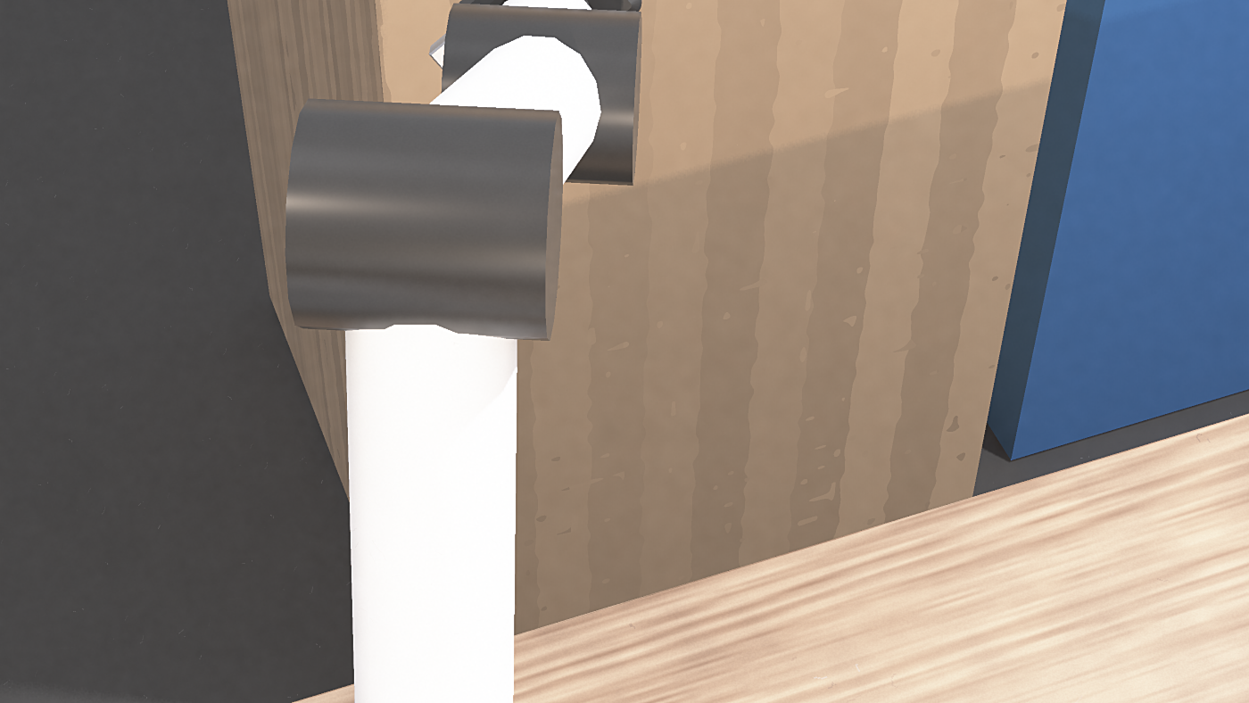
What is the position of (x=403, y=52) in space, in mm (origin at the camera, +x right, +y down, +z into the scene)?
(-141, -191, 1521)

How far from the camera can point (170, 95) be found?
264.7cm

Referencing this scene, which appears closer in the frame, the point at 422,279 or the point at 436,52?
the point at 422,279

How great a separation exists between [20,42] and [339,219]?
210.9cm

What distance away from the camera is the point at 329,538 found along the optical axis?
223.3cm

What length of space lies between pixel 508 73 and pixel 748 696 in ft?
1.077

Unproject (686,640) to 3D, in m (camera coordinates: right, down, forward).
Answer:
(0.028, 0.130, 1.070)

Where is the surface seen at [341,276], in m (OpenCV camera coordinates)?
(-0.085, -0.023, 0.713)

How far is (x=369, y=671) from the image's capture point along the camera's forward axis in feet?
2.612

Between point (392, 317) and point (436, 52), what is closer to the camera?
point (392, 317)

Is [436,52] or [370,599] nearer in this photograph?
[370,599]

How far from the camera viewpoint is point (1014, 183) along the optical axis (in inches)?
72.46

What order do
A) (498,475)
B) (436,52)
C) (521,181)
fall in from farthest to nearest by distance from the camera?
(436,52) → (498,475) → (521,181)

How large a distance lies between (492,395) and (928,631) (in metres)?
0.387

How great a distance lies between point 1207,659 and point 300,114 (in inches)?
21.25

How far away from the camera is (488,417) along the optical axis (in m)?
0.752

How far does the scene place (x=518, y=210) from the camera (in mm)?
705

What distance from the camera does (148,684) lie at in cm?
212.0

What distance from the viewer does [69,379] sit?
2.362m

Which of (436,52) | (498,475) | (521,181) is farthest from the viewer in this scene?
(436,52)

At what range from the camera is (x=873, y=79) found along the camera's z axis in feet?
5.575

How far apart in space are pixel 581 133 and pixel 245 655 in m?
1.335

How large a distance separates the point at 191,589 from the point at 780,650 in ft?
4.006
